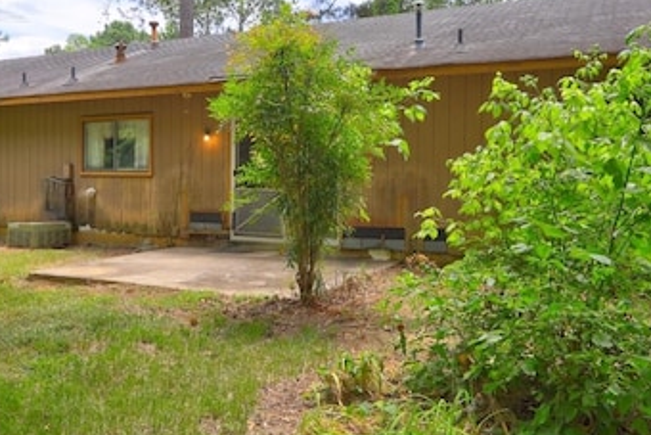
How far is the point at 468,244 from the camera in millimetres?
3047

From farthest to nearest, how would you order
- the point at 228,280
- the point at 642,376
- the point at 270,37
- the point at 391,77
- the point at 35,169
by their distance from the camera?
the point at 35,169
the point at 391,77
the point at 228,280
the point at 270,37
the point at 642,376

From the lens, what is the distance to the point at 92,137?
8958mm

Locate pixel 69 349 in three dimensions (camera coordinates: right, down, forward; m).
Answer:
(-1.58, 0.81, 3.49)

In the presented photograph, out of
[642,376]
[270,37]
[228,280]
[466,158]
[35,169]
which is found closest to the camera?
[642,376]

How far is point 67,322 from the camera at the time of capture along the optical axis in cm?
398

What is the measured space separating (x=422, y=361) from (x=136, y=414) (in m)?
1.49

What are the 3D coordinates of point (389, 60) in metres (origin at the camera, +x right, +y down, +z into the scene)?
(0.74, -1.87, 6.86)

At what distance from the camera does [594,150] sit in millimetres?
2132

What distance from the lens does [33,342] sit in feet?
11.7

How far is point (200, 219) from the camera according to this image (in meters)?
8.22

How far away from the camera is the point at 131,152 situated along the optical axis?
867cm

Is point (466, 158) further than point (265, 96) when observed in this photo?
No

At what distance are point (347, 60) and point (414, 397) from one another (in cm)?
259

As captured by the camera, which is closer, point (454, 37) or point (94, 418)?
point (94, 418)

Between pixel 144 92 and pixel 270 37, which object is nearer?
pixel 270 37

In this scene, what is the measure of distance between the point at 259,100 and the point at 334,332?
1722mm

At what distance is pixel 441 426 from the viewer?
2.24m

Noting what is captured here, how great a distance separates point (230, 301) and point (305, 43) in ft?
7.19

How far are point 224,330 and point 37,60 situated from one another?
1123 cm

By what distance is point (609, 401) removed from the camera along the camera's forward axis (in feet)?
7.00

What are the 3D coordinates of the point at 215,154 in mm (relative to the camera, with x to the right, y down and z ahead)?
(-1581, -905, 8089)

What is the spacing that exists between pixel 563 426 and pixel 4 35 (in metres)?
25.5
